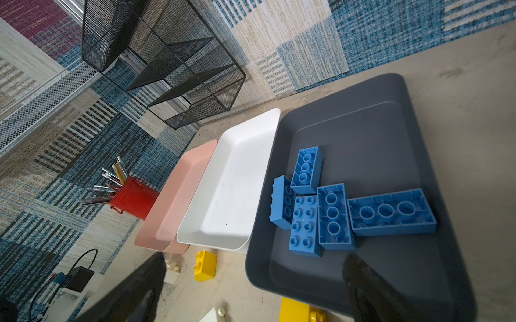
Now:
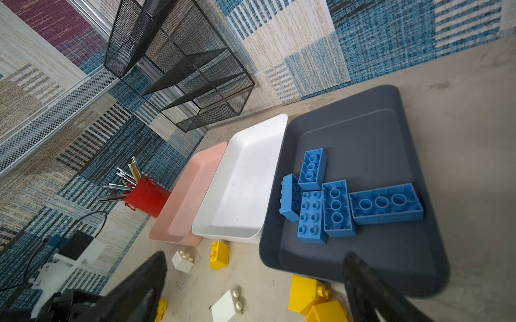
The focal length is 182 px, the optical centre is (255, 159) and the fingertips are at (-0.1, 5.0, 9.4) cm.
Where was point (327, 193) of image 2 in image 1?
[323, 199]
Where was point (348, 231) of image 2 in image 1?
[346, 245]
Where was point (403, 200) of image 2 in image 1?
[412, 208]
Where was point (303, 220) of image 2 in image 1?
[295, 230]
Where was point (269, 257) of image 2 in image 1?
[256, 273]
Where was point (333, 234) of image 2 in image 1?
[329, 247]
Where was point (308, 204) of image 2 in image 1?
[301, 211]
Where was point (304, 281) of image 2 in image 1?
[295, 305]
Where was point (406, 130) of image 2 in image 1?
[413, 125]
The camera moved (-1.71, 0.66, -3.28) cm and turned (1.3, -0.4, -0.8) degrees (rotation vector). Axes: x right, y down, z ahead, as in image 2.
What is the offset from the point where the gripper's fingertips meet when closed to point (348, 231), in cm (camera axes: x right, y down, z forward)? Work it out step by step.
In image 1: (346, 245)
Lens distortion: small
Corrected for the turn = (346, 245) rotated by (-1.3, 0.4, 0.8) degrees = (347, 252)
Shift in y = 252 − 231 = 21 px
Pixels from centre = 252 − 159 = 93 px
Depth = (focal length × move down − pixels from centre × move ahead) / shift = (182 × 0.66 − 93 × (-3.28)) / 21 = (120.12 − (-305.04)) / 21 = 425.16 / 21 = 20.2 cm
Right of the camera ≈ 10.4 cm
Down from the camera ≈ 7.6 cm
Offset = (right, down, depth) − fingertips = (10.4, 7.6, 20.2) − (-0.1, 5.0, 9.4) = (10.5, 2.6, 10.8) cm
Between the fingers? no
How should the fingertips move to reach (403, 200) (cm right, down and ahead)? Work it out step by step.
In image 1: (412, 208)
Lens distortion: small
Corrected for the turn = (412, 208) rotated by (-1.3, 0.4, 0.8) degrees = (415, 215)
Shift in y = 215 − 200 = 15 px
Pixels from centre = 215 − 159 = 56 px
Depth = (focal length × move down − pixels from centre × move ahead) / shift = (182 × 0.66 − 56 × (-3.28)) / 15 = (120.12 − (-183.68)) / 15 = 303.8 / 15 = 20.3 cm
Right of the camera ≈ 16.6 cm
Down from the camera ≈ 4.3 cm
Offset = (right, down, depth) − fingertips = (16.6, 4.3, 20.3) − (-0.1, 5.0, 9.4) = (16.7, -0.7, 10.9) cm
Between the fingers? no
